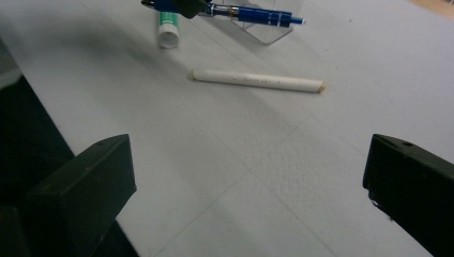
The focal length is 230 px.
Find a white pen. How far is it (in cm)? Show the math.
Position in the image: (257, 80)
Edge pixels: (190, 73), (325, 87)
Span in the image = √((325 - 190)² + (87 - 73)²) = 136 px
Actual span ≈ 14.6 cm
Depth = focal length × actual span / span in the image = 230 × 14.6 / 136 = 24.7 cm
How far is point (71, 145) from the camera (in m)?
0.21
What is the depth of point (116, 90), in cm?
24.9
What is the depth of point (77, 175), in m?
0.06
